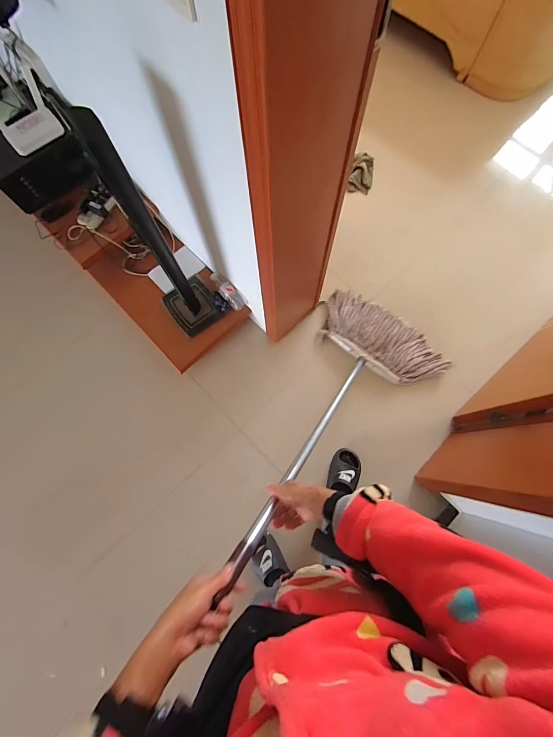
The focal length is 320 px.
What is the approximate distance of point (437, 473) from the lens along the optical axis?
1415 mm

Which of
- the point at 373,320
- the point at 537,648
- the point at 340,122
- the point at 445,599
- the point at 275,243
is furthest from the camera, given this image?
the point at 373,320

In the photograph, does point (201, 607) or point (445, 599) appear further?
point (201, 607)

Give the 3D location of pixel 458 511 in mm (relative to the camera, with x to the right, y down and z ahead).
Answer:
(705, 557, 1259)

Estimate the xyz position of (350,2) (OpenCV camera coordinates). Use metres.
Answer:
(0.105, -0.517, 0.458)

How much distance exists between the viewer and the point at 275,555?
129.5 centimetres

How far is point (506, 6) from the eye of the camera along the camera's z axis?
5.493ft

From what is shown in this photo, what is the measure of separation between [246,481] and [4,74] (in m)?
1.909

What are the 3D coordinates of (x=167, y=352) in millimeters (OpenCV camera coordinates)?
(-495, -73, 1469)

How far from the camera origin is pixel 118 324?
1590 millimetres

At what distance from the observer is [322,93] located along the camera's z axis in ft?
1.743

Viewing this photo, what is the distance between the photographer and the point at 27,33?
1.110 metres

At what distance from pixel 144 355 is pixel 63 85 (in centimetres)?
106.0

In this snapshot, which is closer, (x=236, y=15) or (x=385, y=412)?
(x=236, y=15)

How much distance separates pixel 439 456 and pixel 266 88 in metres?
1.450

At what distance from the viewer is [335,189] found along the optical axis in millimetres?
839

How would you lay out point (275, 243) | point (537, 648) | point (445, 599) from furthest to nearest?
point (275, 243)
point (445, 599)
point (537, 648)

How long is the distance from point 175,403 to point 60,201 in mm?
1043

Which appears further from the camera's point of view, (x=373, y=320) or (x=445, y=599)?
(x=373, y=320)

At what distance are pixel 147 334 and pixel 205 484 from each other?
2.447 ft

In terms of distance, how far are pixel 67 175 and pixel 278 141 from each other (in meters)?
1.364

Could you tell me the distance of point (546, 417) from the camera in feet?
3.636

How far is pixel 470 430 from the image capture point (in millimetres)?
1342
